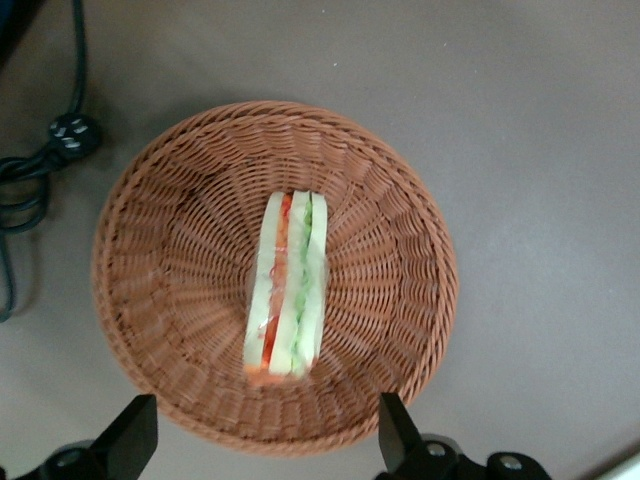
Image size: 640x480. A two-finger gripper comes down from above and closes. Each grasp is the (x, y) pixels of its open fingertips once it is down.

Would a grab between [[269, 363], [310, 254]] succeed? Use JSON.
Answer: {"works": false, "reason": "finger_hits_object"}

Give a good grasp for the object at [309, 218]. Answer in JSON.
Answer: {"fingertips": [[232, 291], [347, 328]]}

